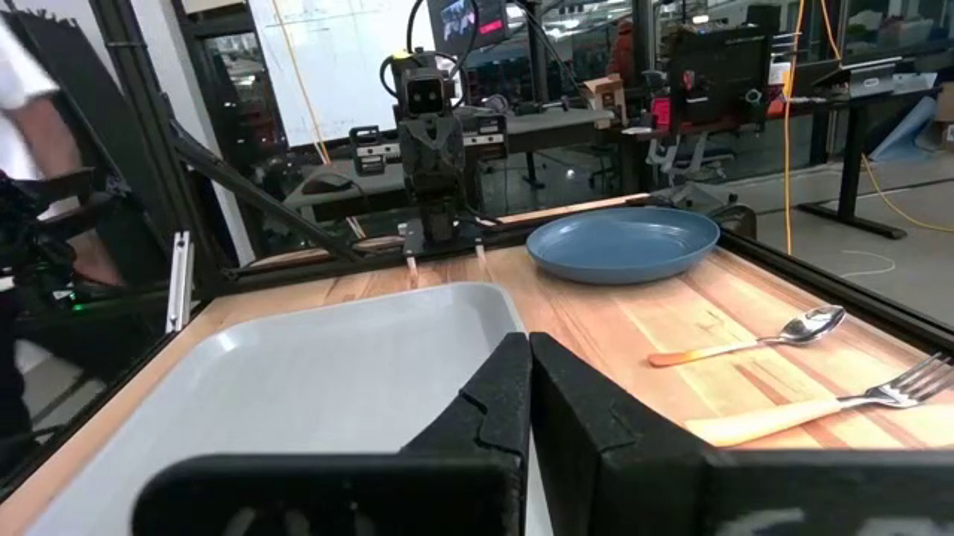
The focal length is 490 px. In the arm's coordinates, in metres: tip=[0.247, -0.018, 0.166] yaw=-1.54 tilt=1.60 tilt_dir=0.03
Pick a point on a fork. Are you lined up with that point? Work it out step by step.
Fork: at (926, 380)
Where the gripper would land if lowered straight down: below the image
Offset right in the image ≈ 0.291 m
Offset up in the image ≈ 0.211 m
Image right, in the arm's axes = (cos(yaw), sin(yaw)) = (cos(-1.54), sin(-1.54)) = (0.031, -1.000)
Image up, in the arm's axes = (-sin(yaw), cos(yaw)) = (1.000, 0.031)
Move = offset right * image right + offset up * image up = 0.291 * (0.031, -1.000) + 0.211 * (1.000, 0.031) = (0.220, -0.284) m
New position = tip + move = (0.247, -0.018) + (0.220, -0.284) = (0.467, -0.302) m
Distance to move = sqrt(0.220^2 + (-0.284)^2) = 0.359 m
Lined up (within 0.02 m)? 0.359 >= 0.02, so no
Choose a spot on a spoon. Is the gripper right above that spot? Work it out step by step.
Spoon: at (820, 320)
Where the gripper would land if lowered straight down: below the image
Offset right in the image ≈ 0.259 m
Offset up in the image ≈ 0.282 m
Image right, in the arm's axes = (cos(yaw), sin(yaw)) = (cos(-1.54), sin(-1.54)) = (0.031, -1.000)
Image up, in the arm's axes = (-sin(yaw), cos(yaw)) = (1.000, 0.031)
Move = offset right * image right + offset up * image up = 0.259 * (0.031, -1.000) + 0.282 * (1.000, 0.031) = (0.290, -0.250) m
New position = tip + move = (0.247, -0.018) + (0.290, -0.250) = (0.537, -0.268) m
Distance to move = sqrt(0.290^2 + (-0.250)^2) = 0.383 m
Lined up (within 0.02 m)? 0.383 >= 0.02, so no
